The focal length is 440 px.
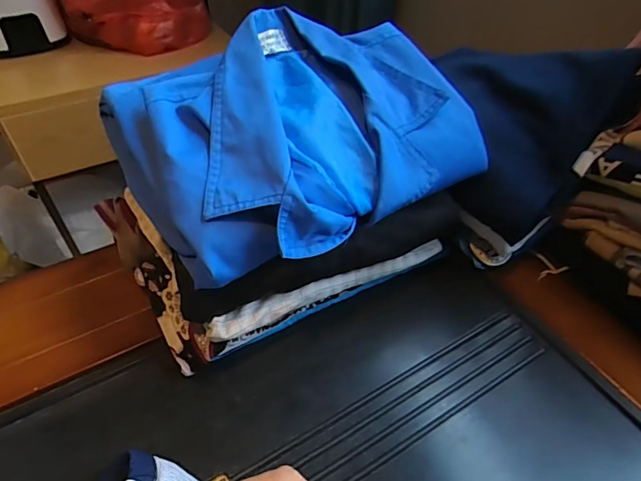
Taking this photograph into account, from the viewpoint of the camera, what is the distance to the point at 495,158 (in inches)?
18.83

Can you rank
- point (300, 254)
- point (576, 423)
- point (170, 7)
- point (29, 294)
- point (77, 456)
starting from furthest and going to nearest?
1. point (170, 7)
2. point (29, 294)
3. point (576, 423)
4. point (77, 456)
5. point (300, 254)

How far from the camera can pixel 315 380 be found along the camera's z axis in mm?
459

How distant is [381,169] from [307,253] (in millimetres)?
98

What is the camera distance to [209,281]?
0.35 metres

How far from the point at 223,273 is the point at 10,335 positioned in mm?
300

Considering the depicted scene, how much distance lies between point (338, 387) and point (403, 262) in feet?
0.50

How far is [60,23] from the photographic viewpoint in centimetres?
108.7

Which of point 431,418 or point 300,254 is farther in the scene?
point 431,418

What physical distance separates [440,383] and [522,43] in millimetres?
733

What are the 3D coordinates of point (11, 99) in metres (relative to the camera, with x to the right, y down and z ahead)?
(-0.643, -0.293, 0.944)

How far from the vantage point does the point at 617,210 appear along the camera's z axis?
48.1 cm

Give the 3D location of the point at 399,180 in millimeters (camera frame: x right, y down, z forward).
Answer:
(68, -51, 384)

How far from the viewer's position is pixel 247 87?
0.38 m

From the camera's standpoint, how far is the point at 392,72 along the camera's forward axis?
0.44 m

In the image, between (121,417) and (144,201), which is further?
(121,417)

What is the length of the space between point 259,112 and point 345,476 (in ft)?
1.05

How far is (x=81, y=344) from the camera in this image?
451 millimetres

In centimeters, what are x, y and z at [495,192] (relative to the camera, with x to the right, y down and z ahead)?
(18.7, -5.0, 47.1)

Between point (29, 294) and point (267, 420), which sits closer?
point (267, 420)

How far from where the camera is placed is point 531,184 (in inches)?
17.78

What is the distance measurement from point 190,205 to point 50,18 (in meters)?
1.02

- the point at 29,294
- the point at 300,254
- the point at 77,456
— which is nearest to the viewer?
the point at 300,254
